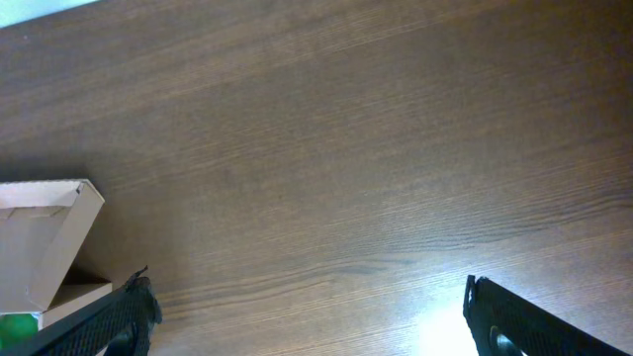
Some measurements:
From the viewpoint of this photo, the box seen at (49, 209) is 392 mm away.
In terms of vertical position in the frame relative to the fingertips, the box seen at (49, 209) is further up.
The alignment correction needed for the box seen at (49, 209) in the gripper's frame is 327 mm to the left and 128 mm down.
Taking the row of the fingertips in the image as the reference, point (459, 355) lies below it.
